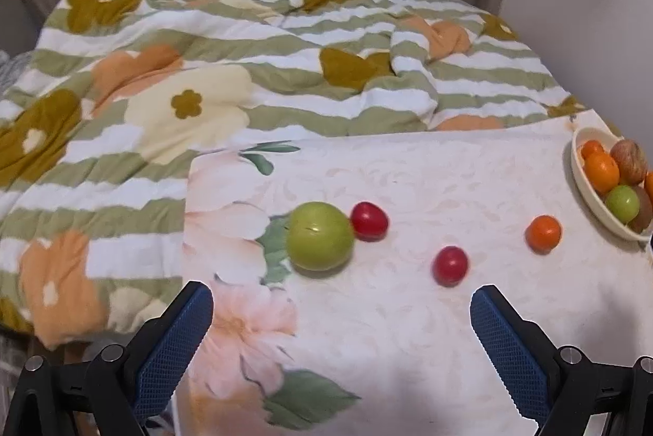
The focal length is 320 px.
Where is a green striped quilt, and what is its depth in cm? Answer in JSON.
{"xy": [102, 128], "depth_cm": 54.2}
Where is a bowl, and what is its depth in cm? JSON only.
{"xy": [582, 135], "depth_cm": 37.6}
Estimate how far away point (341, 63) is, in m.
0.672
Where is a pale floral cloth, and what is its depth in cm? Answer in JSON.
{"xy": [346, 415], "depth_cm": 20.0}
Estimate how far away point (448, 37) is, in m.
0.844
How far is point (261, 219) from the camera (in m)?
0.286
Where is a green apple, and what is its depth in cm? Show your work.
Pixel: (320, 232)
Edge pixels: (317, 271), (323, 202)
Size in pixels = √((323 - 317)² + (271 - 202)²) = 69 px
True size ≈ 5.2 cm
Distance = focal length · true size / size in pixels = 320 · 5.2 / 69 = 24.1 cm
